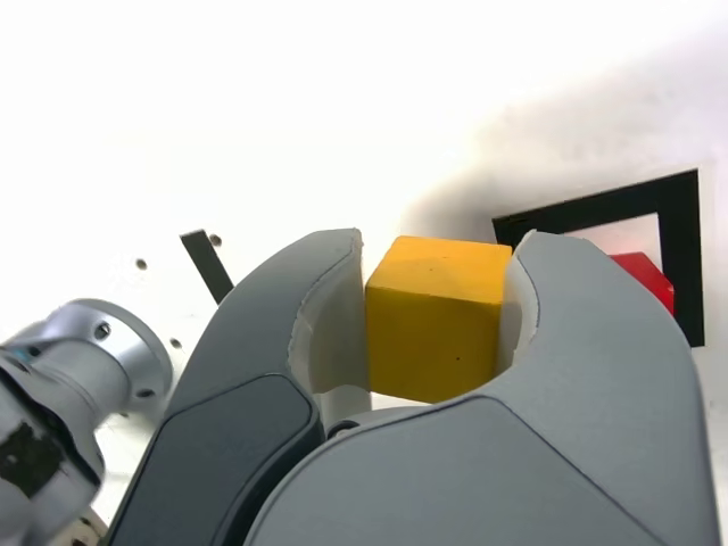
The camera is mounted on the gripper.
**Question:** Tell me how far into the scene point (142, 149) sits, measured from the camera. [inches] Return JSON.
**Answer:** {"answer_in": 10.5}

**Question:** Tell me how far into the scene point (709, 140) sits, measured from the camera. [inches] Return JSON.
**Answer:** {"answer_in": 8.1}

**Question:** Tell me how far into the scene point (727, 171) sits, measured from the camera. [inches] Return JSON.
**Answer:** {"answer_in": 8.2}

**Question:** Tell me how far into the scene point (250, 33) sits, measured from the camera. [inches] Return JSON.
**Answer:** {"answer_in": 8.8}

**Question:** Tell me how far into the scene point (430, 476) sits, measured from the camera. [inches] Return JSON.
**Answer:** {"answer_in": 2.2}

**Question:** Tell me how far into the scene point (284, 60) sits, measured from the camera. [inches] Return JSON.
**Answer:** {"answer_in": 8.9}

